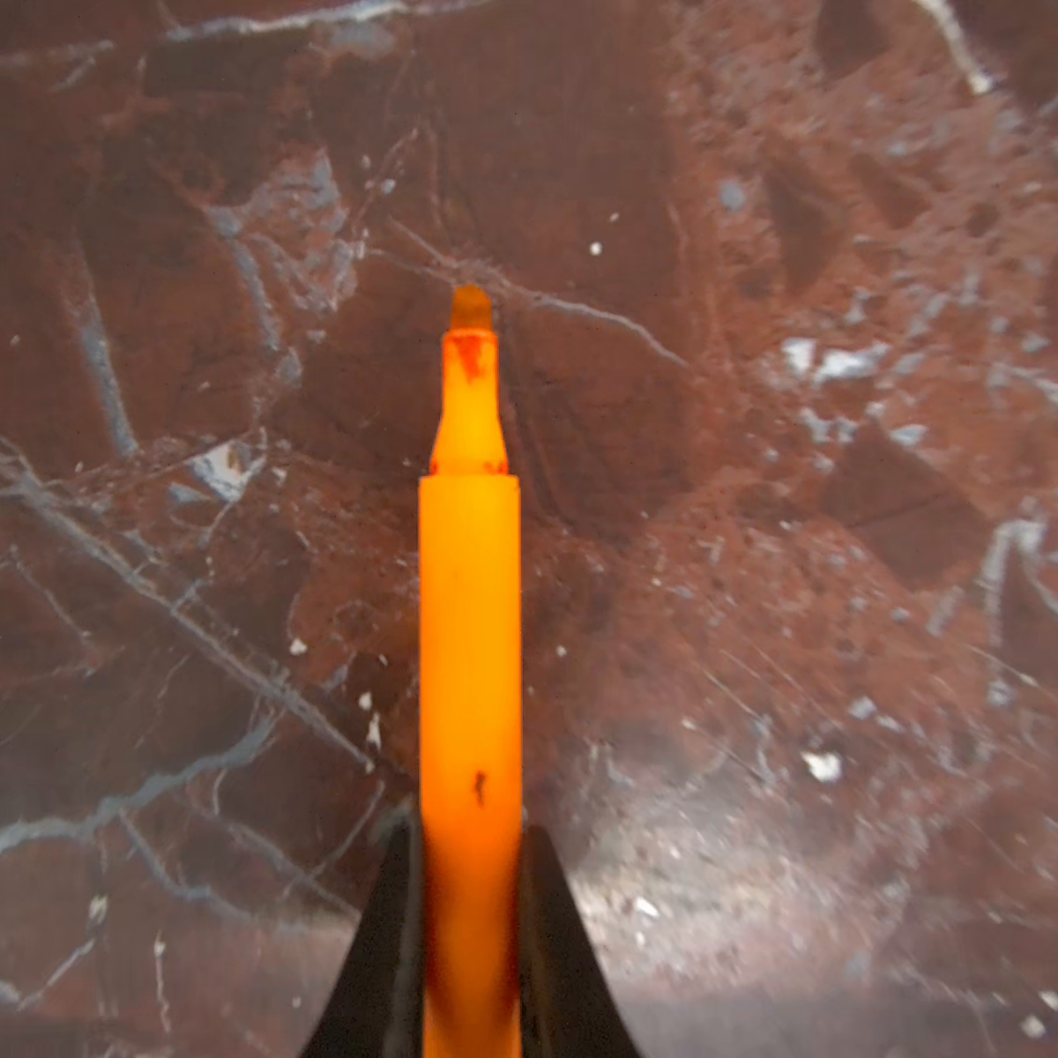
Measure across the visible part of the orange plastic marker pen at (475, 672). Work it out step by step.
True size ≈ 1.5 cm
Edge pixels: (420, 672), (520, 672)
Size in the image = 520 - 420 = 100 px
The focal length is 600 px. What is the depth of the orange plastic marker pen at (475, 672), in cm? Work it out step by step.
Distance = focal length × true size / size in the image = 600 × 1.5 / 100 = 9.0 cm
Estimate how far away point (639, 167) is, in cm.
11.0
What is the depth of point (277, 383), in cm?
10.9
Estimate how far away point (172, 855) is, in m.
0.110
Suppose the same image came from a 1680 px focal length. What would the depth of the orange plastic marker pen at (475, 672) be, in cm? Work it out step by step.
Distance = focal length × true size / size in the image = 1680 × 1.5 / 100 = 25.2 cm
